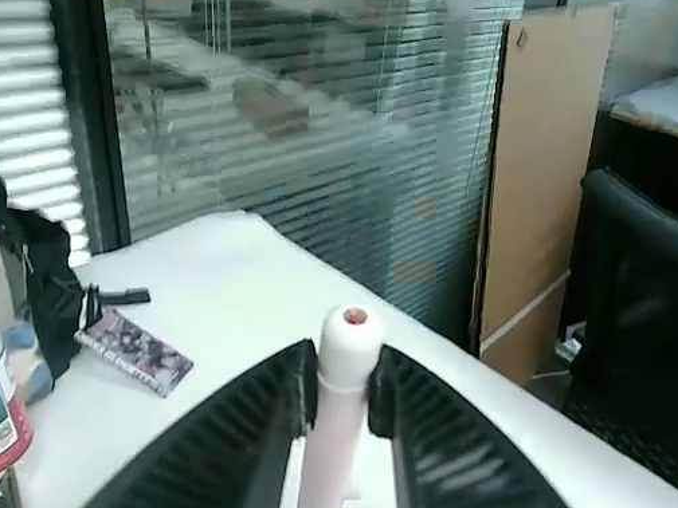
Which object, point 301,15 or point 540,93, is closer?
point 301,15

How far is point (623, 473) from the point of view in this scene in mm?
530

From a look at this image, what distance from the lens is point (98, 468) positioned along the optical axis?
0.497 metres

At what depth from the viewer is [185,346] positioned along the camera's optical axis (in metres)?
0.633

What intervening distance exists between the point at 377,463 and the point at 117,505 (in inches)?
18.27

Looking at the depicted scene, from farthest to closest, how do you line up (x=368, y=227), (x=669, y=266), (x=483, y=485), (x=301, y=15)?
(x=368, y=227)
(x=301, y=15)
(x=669, y=266)
(x=483, y=485)

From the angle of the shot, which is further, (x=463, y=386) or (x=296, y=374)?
(x=463, y=386)

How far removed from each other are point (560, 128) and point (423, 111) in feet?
1.238

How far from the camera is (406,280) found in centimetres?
138.4

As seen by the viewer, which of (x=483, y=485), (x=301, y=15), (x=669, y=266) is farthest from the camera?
(x=301, y=15)

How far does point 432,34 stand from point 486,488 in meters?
1.106

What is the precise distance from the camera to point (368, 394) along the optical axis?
0.136 metres

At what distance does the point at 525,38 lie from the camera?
1105mm

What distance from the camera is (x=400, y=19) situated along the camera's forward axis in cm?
102.1

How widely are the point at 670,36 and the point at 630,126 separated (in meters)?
0.382

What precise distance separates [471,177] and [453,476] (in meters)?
1.364

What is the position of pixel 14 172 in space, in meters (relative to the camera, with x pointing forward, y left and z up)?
(0.667, 0.347, 0.087)

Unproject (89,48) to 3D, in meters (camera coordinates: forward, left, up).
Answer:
(0.655, 0.262, 0.216)

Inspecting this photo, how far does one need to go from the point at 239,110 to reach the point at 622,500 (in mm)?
665

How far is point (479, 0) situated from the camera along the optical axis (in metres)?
1.155

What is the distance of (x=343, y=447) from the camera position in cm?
14.4

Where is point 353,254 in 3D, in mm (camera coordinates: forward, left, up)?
(1194, -29, 0)

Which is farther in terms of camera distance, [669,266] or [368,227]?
[368,227]
